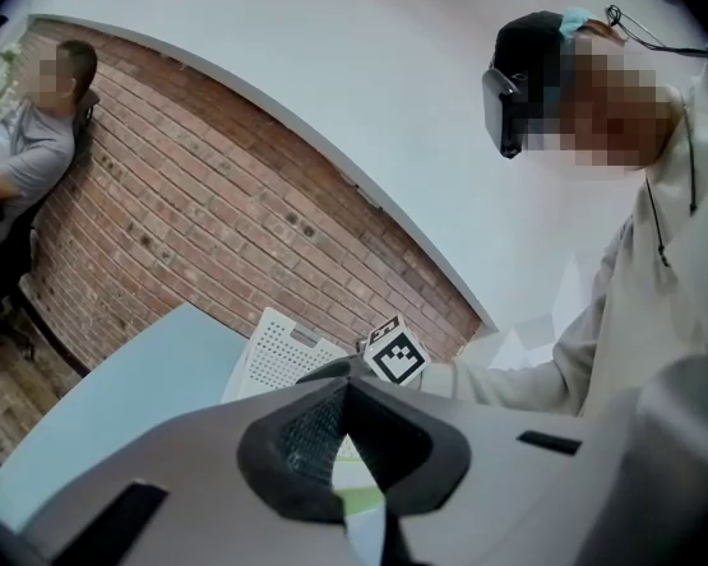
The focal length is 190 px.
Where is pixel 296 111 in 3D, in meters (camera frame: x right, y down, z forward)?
(-0.156, -0.482, 0.422)

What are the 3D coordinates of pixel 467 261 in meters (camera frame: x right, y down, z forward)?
(0.460, -0.086, 0.720)

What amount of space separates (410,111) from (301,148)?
395mm

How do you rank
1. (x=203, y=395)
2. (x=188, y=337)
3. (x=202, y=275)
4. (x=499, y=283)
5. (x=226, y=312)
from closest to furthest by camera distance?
(x=203, y=395)
(x=188, y=337)
(x=202, y=275)
(x=226, y=312)
(x=499, y=283)

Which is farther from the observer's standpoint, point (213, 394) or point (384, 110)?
point (384, 110)

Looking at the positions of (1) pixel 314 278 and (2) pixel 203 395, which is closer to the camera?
(2) pixel 203 395

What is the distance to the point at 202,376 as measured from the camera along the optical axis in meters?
0.359

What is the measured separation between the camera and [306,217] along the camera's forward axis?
0.623 meters

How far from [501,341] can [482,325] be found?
16.0 centimetres

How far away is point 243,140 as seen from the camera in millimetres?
499

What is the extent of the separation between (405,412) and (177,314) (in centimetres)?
67.8

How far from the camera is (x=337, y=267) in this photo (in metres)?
0.692

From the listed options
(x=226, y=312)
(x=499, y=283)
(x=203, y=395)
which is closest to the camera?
(x=203, y=395)

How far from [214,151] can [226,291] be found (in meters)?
0.478

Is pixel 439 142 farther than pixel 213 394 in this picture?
Yes

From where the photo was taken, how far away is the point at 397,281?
0.787 metres

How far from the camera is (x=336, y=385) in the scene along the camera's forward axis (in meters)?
0.098

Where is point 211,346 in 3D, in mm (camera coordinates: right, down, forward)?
(-416, 185, 467)

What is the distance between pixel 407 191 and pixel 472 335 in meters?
0.941

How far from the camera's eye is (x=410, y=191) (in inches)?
22.81

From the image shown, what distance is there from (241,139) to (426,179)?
2.084ft

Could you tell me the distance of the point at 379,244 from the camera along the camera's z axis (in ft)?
2.391

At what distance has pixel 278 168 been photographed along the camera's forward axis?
55.9cm
